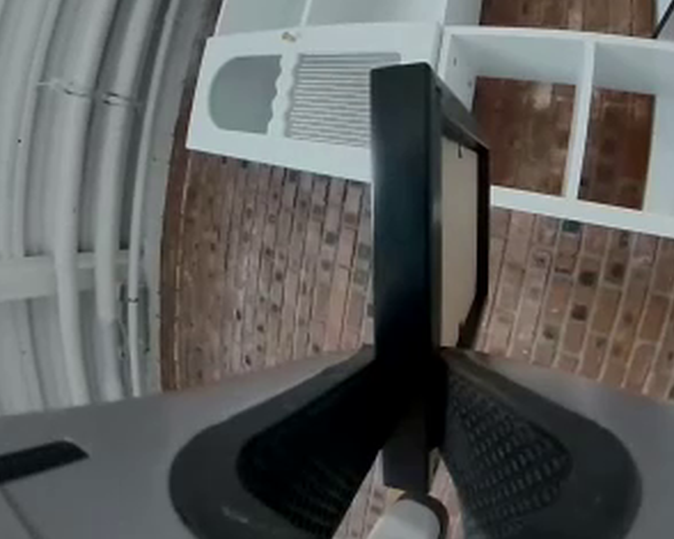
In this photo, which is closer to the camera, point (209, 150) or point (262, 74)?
point (262, 74)

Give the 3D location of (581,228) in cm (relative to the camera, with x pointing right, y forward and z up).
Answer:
(54.9, 66.4, 6.9)

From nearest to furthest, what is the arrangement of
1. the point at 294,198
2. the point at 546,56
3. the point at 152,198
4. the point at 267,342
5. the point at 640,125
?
the point at 546,56 < the point at 640,125 < the point at 294,198 < the point at 267,342 < the point at 152,198

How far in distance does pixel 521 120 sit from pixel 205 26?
1388 mm

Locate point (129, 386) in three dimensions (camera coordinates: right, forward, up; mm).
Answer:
(-1021, 1687, -606)

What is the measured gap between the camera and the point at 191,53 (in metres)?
1.33

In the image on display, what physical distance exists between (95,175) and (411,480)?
181.7cm

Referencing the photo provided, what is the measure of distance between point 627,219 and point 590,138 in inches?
13.77

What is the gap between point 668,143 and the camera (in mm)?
462

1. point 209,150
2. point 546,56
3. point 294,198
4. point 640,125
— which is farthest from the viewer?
point 294,198

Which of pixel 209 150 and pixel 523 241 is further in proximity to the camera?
pixel 209 150

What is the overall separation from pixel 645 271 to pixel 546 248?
0.24m

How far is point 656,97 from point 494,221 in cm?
46.6

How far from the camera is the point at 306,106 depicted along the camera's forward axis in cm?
65.0

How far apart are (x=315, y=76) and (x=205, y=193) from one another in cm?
86.2

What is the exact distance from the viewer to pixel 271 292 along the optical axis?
1.21 meters

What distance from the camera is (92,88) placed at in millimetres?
1122

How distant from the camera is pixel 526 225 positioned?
0.73m

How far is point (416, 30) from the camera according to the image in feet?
1.58

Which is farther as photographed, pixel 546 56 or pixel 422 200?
pixel 546 56

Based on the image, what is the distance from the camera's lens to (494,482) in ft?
0.26

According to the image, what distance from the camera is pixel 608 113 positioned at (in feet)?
1.87

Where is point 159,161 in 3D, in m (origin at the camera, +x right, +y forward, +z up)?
(-0.819, 1.482, 0.445)
